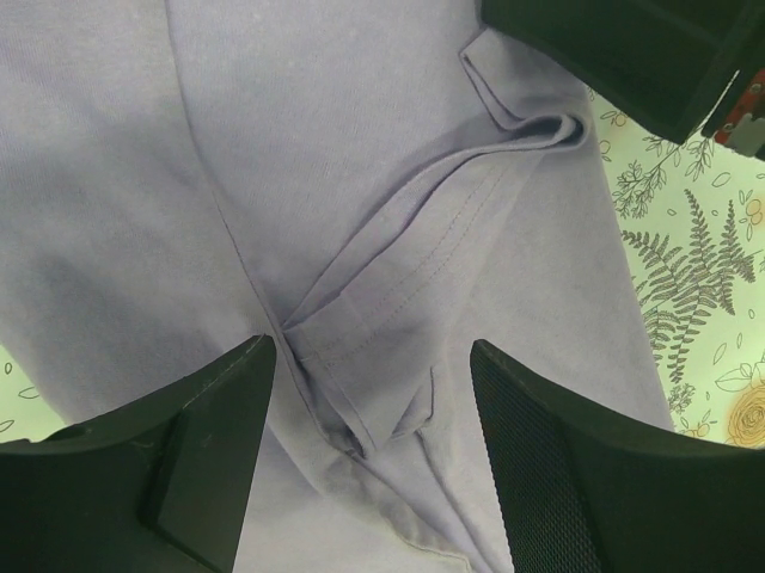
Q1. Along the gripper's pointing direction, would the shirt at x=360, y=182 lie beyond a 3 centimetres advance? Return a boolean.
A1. True

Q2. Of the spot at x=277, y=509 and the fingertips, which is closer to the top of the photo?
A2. The fingertips

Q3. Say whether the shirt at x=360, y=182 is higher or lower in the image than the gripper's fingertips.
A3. Higher

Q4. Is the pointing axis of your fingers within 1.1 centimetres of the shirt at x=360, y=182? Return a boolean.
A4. False

